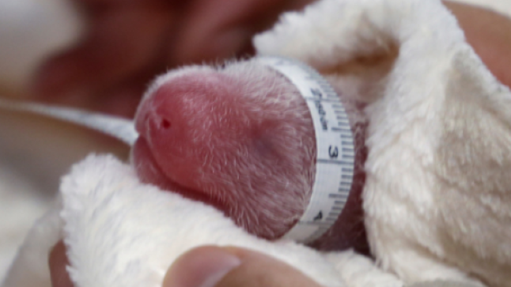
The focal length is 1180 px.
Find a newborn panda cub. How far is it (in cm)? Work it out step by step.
Location: (245, 147)
Opposite edges: (140, 103), (360, 195)
Size in pixels = sqrt((360 - 140)^2 + (195 - 103)^2) = 238 px
Real size ≈ 3.7 cm
Depth = focal length * real size / size in pixels = 1180 * 3.7 / 238 = 18.3 cm
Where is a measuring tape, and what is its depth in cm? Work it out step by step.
Location: (326, 149)
Opposite edges: (312, 68), (329, 228)
Size in pixels = sqrt((329 - 312)^2 + (228 - 68)^2) = 161 px
Real size ≈ 2.5 cm
Depth = focal length * real size / size in pixels = 1180 * 2.5 / 161 = 18.3 cm
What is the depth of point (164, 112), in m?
0.178
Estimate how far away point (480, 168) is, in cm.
18.2
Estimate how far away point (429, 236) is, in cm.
18.6
